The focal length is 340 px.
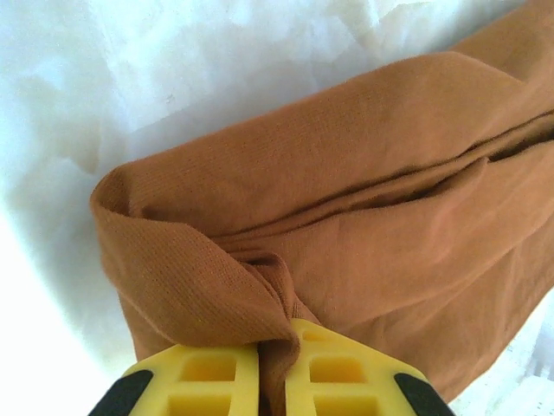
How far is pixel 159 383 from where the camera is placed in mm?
60

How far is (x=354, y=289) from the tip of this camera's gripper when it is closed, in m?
0.058

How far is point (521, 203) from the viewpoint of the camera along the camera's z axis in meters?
0.183

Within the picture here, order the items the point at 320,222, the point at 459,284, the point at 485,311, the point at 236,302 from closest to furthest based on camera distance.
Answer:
1. the point at 236,302
2. the point at 320,222
3. the point at 459,284
4. the point at 485,311

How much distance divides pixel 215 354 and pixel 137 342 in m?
0.034

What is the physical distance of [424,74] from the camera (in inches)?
4.58

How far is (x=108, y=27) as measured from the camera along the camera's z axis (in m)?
0.078

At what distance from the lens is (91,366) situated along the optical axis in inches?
4.01

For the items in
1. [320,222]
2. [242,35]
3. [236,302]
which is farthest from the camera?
[320,222]

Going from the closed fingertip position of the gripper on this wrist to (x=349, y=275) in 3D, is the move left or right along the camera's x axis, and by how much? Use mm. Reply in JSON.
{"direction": "right", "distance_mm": 30}

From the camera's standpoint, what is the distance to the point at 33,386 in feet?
0.308

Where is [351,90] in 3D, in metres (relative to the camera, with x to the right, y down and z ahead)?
(0.026, -0.039, 0.110)

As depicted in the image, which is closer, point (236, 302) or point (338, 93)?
point (236, 302)

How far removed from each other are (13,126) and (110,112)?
0.067 ft

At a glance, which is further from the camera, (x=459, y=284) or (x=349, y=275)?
(x=459, y=284)

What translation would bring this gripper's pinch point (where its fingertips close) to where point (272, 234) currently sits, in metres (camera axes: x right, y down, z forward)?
(-0.001, -0.027, 0.017)

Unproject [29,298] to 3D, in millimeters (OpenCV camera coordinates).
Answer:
(-62, 22, 86)

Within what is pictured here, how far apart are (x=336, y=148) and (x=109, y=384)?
0.104 metres

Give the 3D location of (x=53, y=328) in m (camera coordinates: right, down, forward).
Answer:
(-0.059, 0.032, 0.092)

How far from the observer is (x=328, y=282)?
13.1cm

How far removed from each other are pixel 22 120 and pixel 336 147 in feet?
0.270

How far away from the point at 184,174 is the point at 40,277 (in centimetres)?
4.5

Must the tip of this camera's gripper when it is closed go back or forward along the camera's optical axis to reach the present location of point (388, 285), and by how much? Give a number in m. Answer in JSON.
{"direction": "forward", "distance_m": 0.058}

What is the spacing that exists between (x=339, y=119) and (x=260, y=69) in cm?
2.9

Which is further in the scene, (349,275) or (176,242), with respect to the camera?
(349,275)

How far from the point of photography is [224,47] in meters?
0.095

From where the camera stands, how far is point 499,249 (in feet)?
0.615
